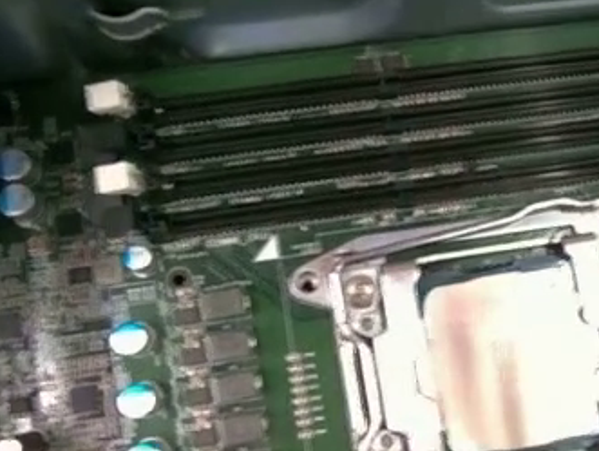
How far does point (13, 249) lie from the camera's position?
18.8 centimetres

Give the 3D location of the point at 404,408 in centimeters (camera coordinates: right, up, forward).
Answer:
(2.6, -4.5, 17.4)

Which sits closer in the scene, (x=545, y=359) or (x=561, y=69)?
(x=545, y=359)

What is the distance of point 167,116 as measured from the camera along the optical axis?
0.19m

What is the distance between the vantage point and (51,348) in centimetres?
18.3

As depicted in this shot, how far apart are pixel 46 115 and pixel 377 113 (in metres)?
0.09

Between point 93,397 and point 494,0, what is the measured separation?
0.14 meters

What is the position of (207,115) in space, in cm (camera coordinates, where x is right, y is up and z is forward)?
(-2.3, 2.8, 19.1)

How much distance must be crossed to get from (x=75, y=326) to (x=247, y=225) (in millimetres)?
49

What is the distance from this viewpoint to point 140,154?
0.18 meters

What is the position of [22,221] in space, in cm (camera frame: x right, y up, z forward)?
(-6.8, 0.1, 18.8)

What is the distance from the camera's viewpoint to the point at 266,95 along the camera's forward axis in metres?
0.19

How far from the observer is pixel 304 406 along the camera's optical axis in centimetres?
17.9

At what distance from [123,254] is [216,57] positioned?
0.06 meters

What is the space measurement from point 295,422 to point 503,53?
0.11 metres

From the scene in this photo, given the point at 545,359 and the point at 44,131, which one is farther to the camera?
the point at 44,131

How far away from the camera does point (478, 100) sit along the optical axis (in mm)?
193

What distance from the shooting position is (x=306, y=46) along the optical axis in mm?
199

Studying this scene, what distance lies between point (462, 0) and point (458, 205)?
0.174 ft

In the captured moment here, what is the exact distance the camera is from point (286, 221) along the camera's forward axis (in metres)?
0.19
